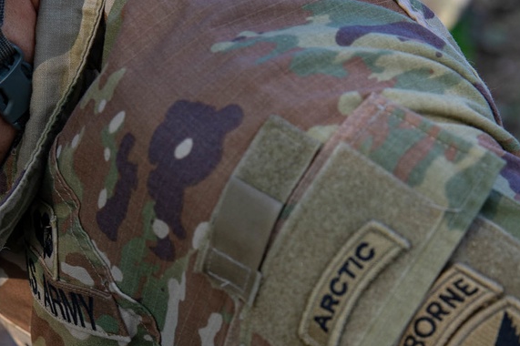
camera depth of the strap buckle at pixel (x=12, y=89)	88.2 centimeters
